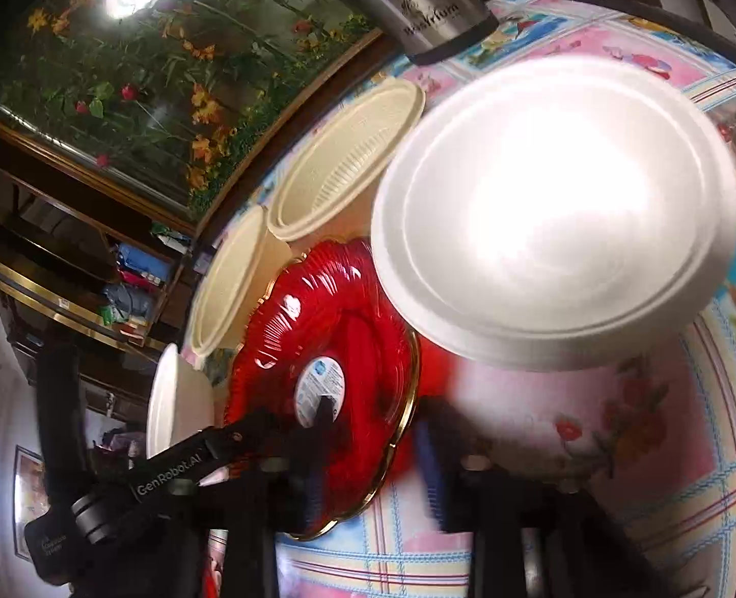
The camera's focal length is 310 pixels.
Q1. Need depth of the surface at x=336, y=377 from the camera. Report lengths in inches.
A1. approx. 6.4 inches

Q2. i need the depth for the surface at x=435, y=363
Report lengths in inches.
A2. approx. 5.0 inches

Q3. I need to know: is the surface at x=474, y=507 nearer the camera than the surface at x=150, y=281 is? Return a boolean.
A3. true

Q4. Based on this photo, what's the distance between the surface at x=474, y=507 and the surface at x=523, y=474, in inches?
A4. approx. 1.1 inches

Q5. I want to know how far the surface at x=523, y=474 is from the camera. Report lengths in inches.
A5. approx. 3.2 inches

